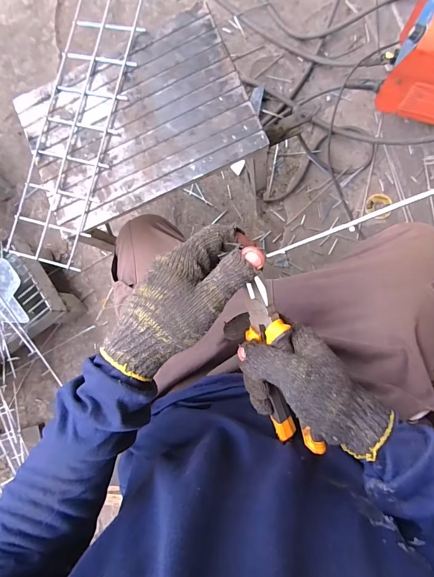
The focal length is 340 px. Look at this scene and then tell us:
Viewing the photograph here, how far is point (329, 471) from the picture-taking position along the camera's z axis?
1.110ft

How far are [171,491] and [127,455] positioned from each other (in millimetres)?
200

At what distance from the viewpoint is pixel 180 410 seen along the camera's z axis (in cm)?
41.9

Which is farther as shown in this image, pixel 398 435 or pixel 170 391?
pixel 170 391

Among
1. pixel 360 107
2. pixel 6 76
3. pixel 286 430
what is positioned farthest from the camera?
pixel 6 76

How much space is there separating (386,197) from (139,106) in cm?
63.1

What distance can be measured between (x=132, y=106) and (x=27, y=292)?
48.5 cm

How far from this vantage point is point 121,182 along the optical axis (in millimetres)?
514

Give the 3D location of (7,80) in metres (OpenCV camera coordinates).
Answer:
(-0.642, -0.636, 0.995)

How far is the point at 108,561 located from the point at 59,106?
1.950 ft

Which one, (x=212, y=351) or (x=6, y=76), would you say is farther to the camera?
(x=6, y=76)

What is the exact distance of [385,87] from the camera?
0.678m

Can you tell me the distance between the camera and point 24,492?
270 millimetres

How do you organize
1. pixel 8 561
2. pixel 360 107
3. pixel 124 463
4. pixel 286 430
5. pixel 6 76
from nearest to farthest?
pixel 8 561 → pixel 286 430 → pixel 124 463 → pixel 360 107 → pixel 6 76

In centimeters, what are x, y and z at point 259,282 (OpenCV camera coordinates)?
(3.8, -0.5, 31.2)

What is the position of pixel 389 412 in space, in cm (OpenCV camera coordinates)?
(14.6, 10.6, 29.4)

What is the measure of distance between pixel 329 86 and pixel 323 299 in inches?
26.20

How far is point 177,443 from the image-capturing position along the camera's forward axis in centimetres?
39.1

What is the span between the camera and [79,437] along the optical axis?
0.273 m

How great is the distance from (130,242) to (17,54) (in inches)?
34.76

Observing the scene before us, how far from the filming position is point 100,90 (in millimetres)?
525

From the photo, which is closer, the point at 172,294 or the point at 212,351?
the point at 172,294

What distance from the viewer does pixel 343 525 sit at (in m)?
0.263
